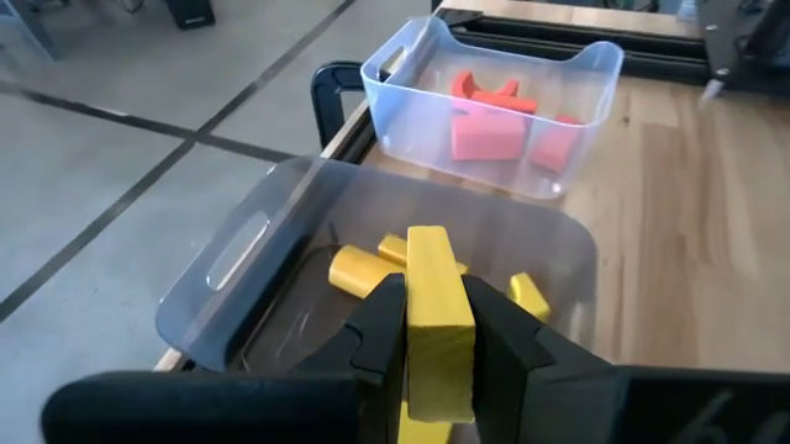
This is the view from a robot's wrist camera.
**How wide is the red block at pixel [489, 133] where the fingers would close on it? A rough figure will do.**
6 cm.

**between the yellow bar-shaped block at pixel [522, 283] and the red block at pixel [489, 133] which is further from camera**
The red block.

